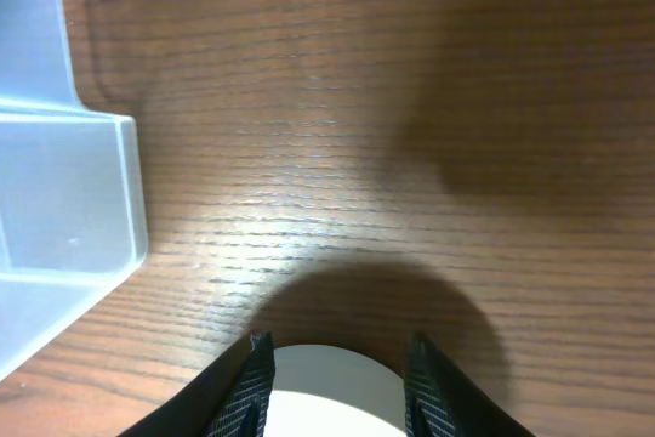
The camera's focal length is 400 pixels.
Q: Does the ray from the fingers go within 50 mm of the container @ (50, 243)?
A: No.
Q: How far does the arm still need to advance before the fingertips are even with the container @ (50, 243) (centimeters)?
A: 7.6 cm.
